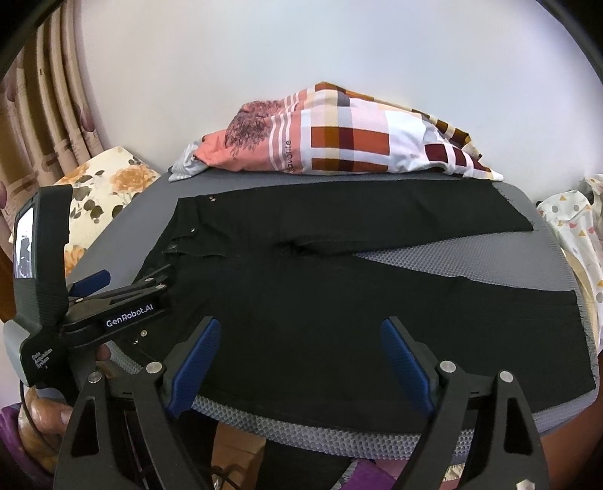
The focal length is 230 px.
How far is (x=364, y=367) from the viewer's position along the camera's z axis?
0.676 ft

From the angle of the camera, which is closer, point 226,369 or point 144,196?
point 226,369

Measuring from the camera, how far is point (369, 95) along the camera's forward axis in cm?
49.7

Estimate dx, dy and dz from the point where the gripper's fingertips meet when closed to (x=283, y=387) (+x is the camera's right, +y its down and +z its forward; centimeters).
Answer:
(-1.4, 9.4, 7.4)

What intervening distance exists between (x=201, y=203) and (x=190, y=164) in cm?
25.8

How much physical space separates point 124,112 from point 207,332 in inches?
42.78

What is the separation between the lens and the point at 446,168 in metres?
0.434

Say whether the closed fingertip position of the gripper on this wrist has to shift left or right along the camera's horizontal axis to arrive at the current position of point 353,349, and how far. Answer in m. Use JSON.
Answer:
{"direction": "right", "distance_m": 0.058}

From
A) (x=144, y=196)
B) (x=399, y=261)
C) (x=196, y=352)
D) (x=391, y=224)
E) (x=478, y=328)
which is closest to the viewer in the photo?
(x=196, y=352)

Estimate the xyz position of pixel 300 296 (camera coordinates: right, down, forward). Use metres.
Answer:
(0.006, 0.049, 0.280)

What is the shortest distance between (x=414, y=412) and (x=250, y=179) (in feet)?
1.846

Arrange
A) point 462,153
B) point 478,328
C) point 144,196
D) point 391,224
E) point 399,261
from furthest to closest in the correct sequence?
1. point 144,196
2. point 462,153
3. point 391,224
4. point 399,261
5. point 478,328

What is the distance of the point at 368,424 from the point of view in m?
0.164

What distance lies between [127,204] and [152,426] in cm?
80.7

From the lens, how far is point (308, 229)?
34.7 cm

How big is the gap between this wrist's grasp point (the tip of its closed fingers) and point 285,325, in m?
0.132

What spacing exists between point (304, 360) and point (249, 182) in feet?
1.452

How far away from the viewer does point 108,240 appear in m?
0.479

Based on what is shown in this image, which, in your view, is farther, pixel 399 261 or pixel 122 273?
pixel 122 273

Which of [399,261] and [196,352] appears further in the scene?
[399,261]

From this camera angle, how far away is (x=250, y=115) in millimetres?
536

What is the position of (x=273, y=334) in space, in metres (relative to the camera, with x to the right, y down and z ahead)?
(-0.026, 0.088, 0.247)

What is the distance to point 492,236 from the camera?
30.5cm

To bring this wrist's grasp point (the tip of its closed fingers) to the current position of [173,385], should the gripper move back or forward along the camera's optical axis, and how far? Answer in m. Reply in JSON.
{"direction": "back", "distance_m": 0.068}

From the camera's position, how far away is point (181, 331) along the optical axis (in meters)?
0.259

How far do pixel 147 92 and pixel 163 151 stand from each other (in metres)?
0.265

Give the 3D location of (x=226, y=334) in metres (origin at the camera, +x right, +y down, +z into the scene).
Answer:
(-0.081, 0.093, 0.252)
